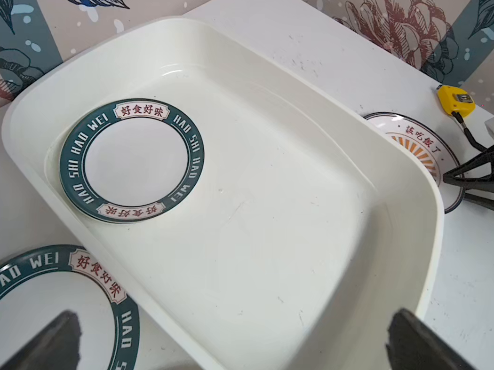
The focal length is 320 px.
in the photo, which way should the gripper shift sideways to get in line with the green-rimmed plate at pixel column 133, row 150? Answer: Left.
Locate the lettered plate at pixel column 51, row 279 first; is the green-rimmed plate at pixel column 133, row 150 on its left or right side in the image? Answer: Right.
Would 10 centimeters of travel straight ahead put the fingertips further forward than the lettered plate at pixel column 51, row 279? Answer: No.
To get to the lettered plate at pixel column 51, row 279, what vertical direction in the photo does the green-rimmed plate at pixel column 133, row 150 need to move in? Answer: Down.
